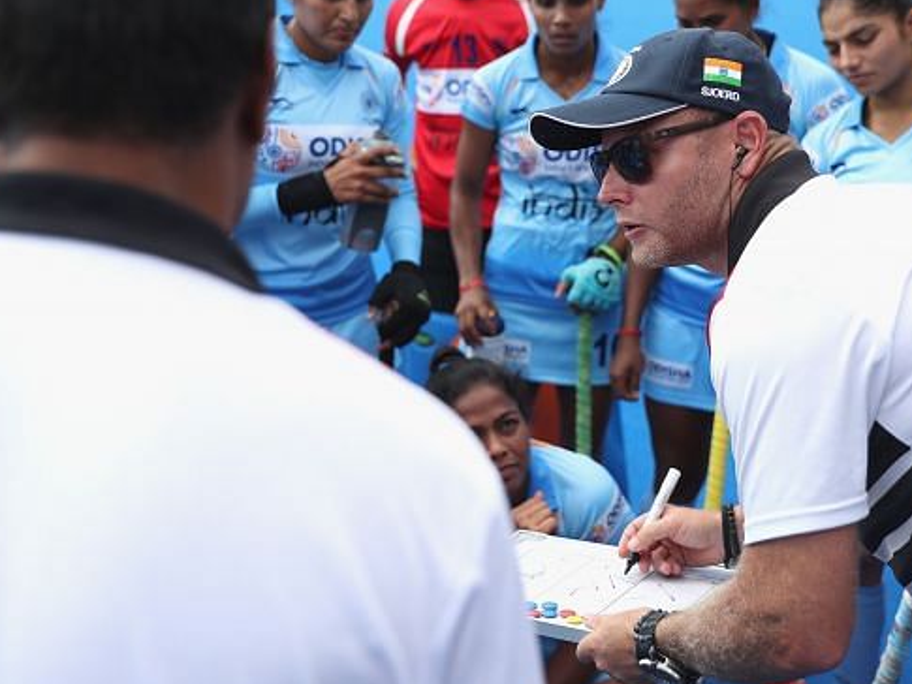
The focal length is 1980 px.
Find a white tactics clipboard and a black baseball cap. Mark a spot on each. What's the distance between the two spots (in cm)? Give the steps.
White tactics clipboard: at (597, 583), depth ≈ 202.9 cm
Black baseball cap: at (672, 87), depth ≈ 191.0 cm
Difference across the image ≈ 50.0 cm
Depth difference = 202.9 - 191.0 = 11.9 cm
Total distance = √(difference across the image² + depth difference²) = √(50.0² + 11.9²) = 51.4 cm
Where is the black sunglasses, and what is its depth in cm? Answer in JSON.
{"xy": [638, 153], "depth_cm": 193.4}
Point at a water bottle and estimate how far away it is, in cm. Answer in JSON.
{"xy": [367, 213], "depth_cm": 300.4}
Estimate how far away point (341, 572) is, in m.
1.28
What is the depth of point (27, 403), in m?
1.27
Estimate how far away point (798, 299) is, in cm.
172.5
